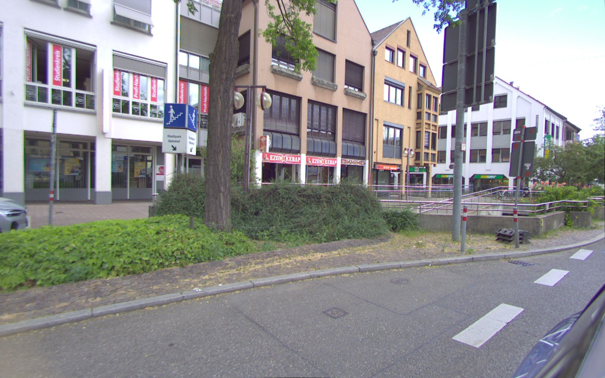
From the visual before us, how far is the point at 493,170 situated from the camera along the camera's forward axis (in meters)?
39.6

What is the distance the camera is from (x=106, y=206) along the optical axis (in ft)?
46.1

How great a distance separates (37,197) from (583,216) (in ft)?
76.6

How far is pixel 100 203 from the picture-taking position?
1466 centimetres

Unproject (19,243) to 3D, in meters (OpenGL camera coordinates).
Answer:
(-3.80, -0.77, -4.27)

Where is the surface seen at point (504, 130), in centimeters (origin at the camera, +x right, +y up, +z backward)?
(2563, 650, -3881)

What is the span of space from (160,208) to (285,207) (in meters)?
3.46

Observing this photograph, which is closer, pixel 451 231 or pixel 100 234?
pixel 100 234

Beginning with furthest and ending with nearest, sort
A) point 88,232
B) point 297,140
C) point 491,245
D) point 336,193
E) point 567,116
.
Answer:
point 567,116 → point 297,140 → point 336,193 → point 491,245 → point 88,232

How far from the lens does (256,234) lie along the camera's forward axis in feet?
24.7

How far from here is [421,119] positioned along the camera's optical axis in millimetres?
27916

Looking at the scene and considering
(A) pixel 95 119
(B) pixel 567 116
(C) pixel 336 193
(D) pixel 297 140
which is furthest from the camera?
(B) pixel 567 116

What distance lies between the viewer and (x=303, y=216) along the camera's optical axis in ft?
26.6

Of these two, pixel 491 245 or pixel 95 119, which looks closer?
pixel 491 245

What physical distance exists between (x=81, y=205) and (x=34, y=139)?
451 centimetres

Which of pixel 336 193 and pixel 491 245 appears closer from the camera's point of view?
pixel 491 245

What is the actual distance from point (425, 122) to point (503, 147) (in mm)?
18141

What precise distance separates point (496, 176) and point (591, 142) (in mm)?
10496

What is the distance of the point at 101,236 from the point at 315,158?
16.1m

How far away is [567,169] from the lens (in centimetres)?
3133

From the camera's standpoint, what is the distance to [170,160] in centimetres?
1676

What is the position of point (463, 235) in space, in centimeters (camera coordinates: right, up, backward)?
(453, -133, -860)

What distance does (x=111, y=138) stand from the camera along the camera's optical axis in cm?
1525
